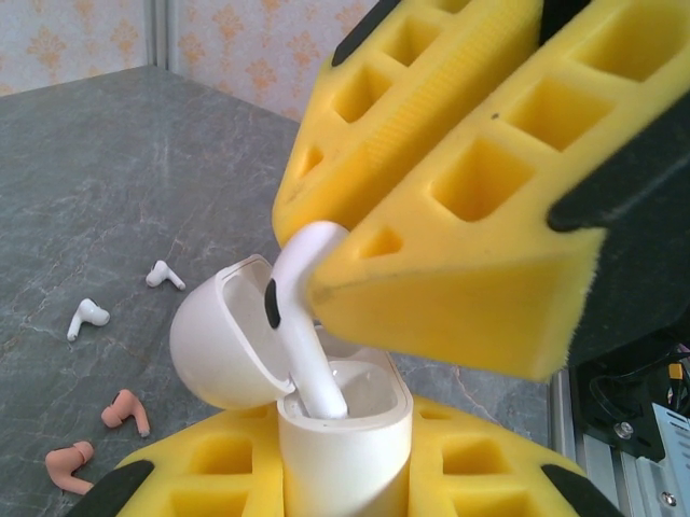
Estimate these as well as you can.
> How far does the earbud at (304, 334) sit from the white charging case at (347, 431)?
Best guess: 1.5 centimetres.
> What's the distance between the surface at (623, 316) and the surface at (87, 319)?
About 33.2 centimetres.
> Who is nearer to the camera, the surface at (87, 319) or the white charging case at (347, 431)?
Looks like the white charging case at (347, 431).
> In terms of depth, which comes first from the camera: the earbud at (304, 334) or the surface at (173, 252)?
Closer: the earbud at (304, 334)
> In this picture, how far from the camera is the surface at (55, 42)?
Maybe 59.4 centimetres.
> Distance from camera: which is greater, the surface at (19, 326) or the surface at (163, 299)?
The more distant is the surface at (163, 299).
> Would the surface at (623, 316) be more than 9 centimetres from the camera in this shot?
no
